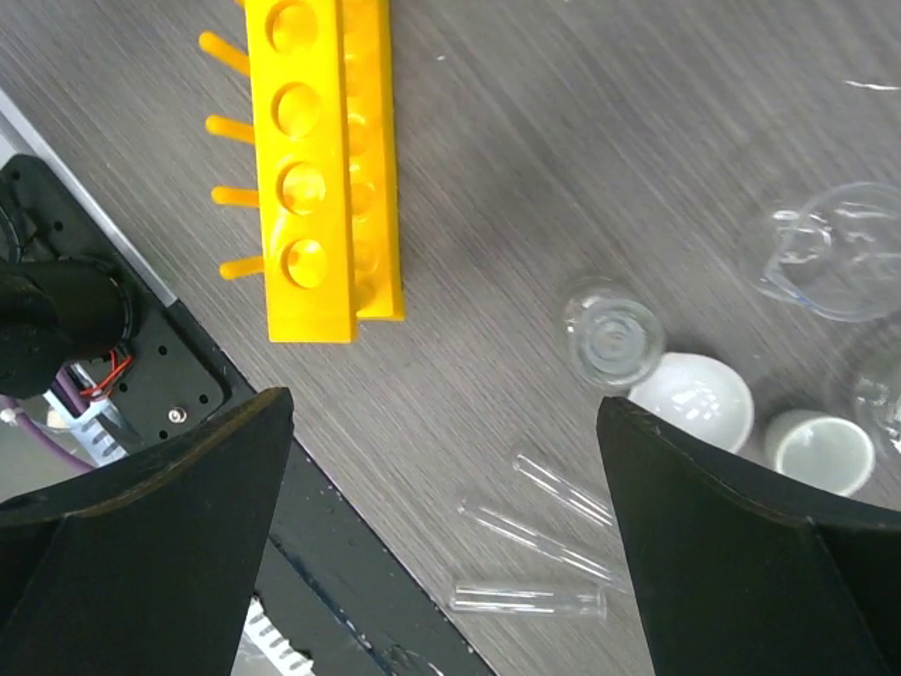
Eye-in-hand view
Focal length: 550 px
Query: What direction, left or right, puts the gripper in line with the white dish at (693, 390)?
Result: right
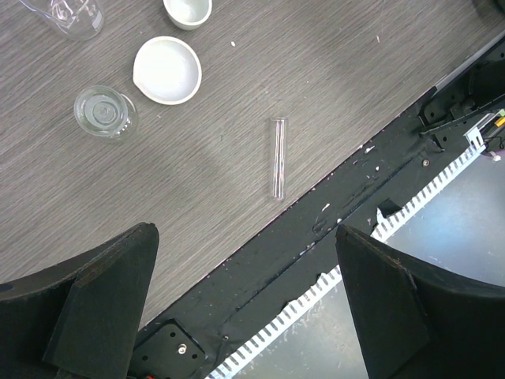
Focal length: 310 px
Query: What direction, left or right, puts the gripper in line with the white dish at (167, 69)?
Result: left
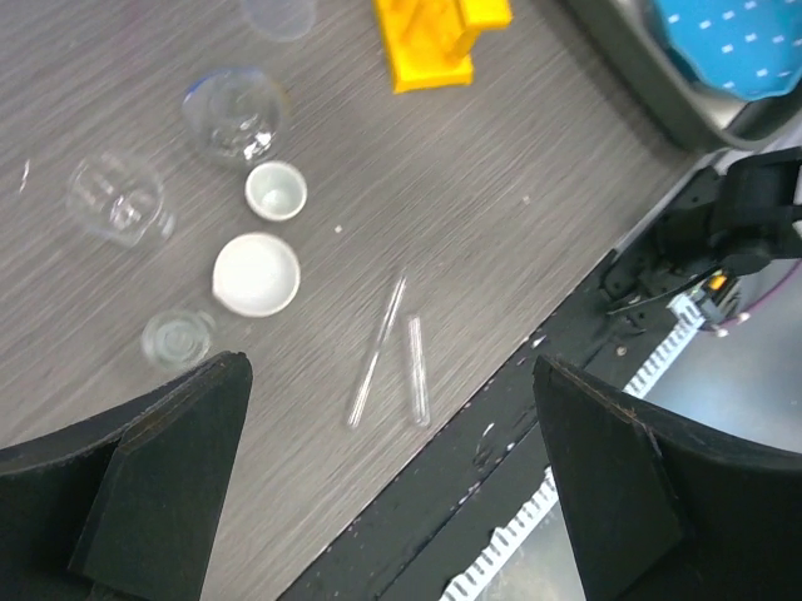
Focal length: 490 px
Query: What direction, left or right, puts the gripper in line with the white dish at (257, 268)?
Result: left
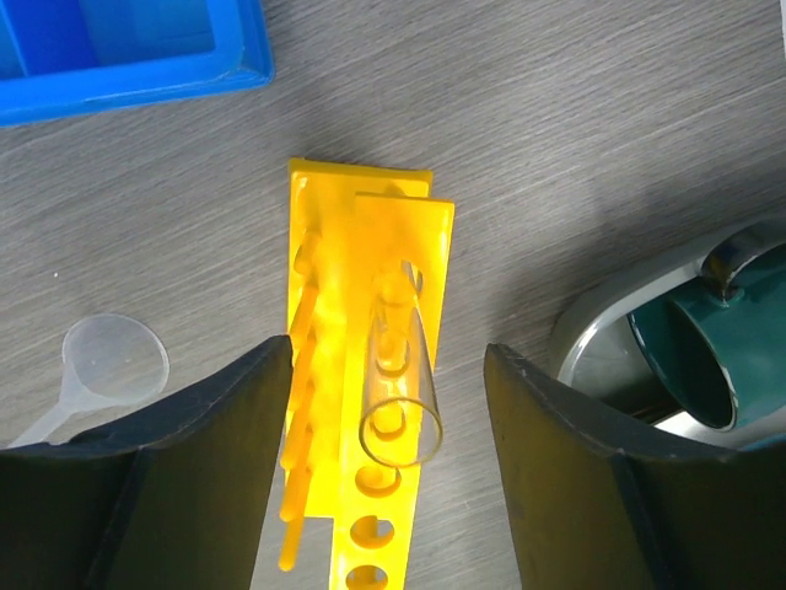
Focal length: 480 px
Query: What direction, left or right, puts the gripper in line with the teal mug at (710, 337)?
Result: right
